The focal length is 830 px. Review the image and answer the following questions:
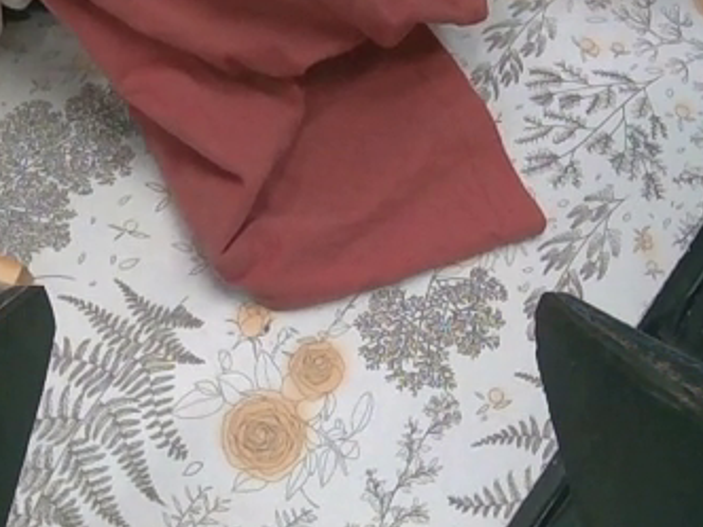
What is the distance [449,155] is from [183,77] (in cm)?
14.9

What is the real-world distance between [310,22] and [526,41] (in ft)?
0.539

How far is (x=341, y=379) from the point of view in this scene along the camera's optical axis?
1.349 ft

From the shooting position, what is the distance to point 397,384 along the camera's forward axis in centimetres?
41.5

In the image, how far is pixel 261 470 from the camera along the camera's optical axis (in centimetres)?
38.9

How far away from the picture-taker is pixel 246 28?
39.4 centimetres

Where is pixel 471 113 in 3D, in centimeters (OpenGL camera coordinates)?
(6.7, 8.5, -46.6)

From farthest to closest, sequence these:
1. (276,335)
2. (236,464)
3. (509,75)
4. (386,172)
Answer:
1. (509,75)
2. (386,172)
3. (276,335)
4. (236,464)

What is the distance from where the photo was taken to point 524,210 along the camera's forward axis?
449 millimetres

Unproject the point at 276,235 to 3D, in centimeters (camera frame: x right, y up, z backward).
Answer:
(-3.8, 1.4, -41.9)

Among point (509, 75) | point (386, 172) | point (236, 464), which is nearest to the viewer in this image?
point (236, 464)

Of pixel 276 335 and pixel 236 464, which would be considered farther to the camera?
pixel 276 335

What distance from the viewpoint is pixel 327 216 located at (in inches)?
16.81

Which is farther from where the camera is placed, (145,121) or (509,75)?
(509,75)

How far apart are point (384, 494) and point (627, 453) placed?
294 millimetres

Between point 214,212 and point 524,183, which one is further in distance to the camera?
point 524,183

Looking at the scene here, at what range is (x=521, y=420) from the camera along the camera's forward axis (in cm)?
42.0

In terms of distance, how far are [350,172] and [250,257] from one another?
0.074m

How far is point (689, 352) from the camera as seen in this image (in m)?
0.452

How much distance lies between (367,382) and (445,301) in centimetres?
6.1

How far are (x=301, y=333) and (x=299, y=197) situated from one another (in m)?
0.071

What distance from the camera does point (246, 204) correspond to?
40.9cm

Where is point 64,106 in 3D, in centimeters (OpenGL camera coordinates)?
(-15.6, 8.5, -43.8)
